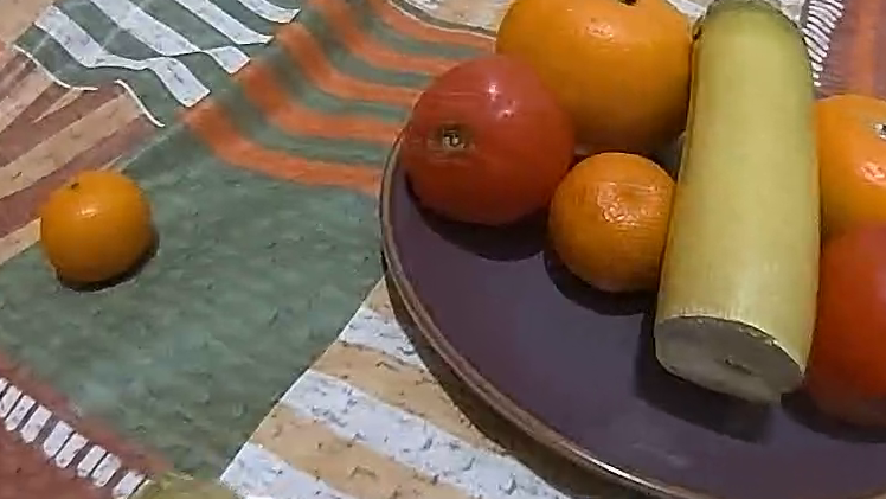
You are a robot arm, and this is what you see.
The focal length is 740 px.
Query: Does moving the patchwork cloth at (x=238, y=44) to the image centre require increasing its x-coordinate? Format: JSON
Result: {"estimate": "yes"}
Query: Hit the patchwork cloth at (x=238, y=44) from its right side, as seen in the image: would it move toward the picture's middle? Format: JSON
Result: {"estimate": "no"}
